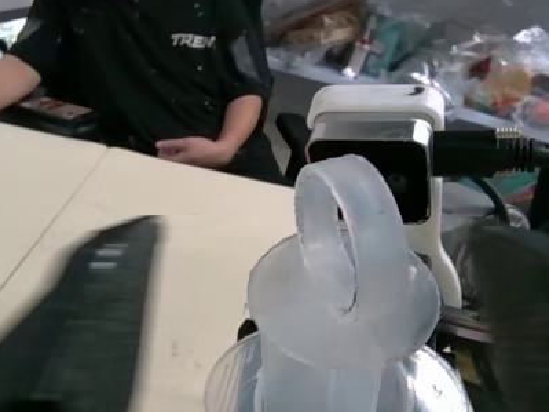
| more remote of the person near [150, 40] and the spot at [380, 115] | The person near [150, 40]. |
